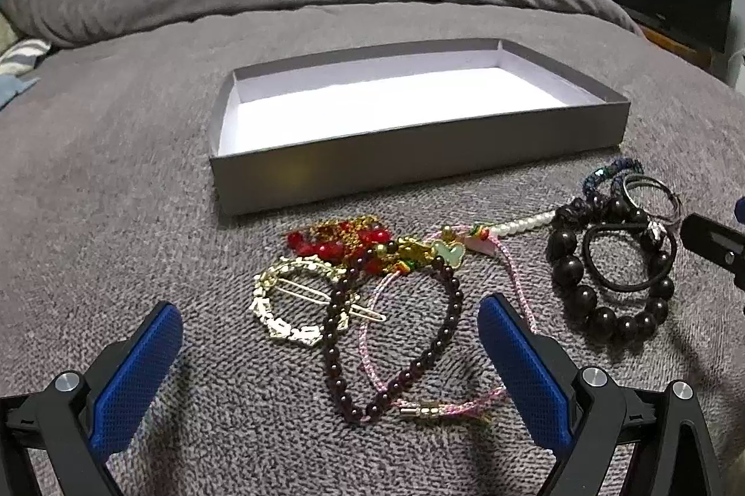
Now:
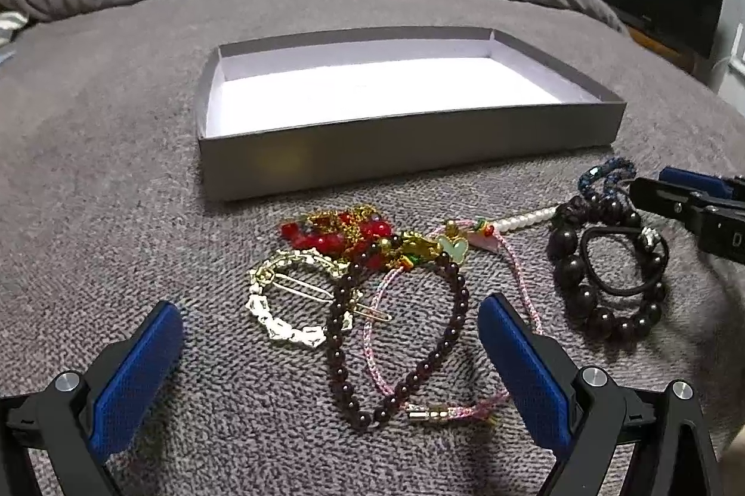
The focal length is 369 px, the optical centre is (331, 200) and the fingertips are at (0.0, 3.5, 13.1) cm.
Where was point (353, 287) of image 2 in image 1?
[349, 290]
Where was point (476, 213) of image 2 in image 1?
[475, 219]
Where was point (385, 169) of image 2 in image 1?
[389, 179]
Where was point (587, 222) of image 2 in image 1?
[589, 223]
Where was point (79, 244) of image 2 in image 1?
[102, 256]
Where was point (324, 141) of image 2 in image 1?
[330, 155]
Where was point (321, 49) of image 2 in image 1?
[334, 67]
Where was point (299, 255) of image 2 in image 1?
[301, 262]
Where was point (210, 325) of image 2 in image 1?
[218, 325]
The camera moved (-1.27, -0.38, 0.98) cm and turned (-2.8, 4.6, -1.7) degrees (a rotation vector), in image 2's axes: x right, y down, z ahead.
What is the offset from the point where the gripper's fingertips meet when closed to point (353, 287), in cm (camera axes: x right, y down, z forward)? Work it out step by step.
Same point in image 1: (349, 290)
Lens distortion: small
Corrected for the turn = (349, 290) rotated by (2.8, -4.6, 1.7) degrees = (317, 271)
Parallax in x = 317 - 353 = -36 px
Pixels from centre = 317 - 331 = -14 px
Depth = (focal length · move right - pixels from centre · move ahead) / parallax = (369 · (-1.27) - (-14) · 0.98) / (-36) = (-468.63 - (-13.72)) / (-36) = -454.91 / (-36) = 12.6 cm
Right of the camera = (x - centre x) · depth / focal length = (353 - 331) · 12.6 / 369 = 0.8 cm
Down from the camera = (y - centre y) · depth / focal length = (287 - 200) · 12.6 / 369 = 3.0 cm
From the fingertips = (right, down, depth) - fingertips = (0.8, 3.0, 12.6) - (0.0, 3.5, 13.1) = (0.8, -0.5, -0.5) cm
If I closed now, would that point be between the fingertips? yes
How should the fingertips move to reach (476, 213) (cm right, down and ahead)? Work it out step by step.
Same point in image 1: (475, 219)
Lens distortion: small
Corrected for the turn = (475, 219) rotated by (2.8, -4.6, 1.7) degrees = (441, 204)
Parallax in x = 441 - 476 = -35 px
Pixels from centre = 441 - 331 = 110 px
Depth = (focal length · move right - pixels from centre · move ahead) / parallax = (369 · (-1.27) - 110 · 0.98) / (-35) = (-468.63 - 107.8) / (-35) = -576.43 / (-35) = 16.5 cm
Right of the camera ≈ 6.8 cm
Down from the camera ≈ 0.6 cm
From the fingertips = (right, down, depth) - fingertips = (6.8, 0.6, 16.5) - (0.0, 3.5, 13.1) = (6.8, -2.9, 3.4) cm
If I closed now, would that point be between the fingertips? no
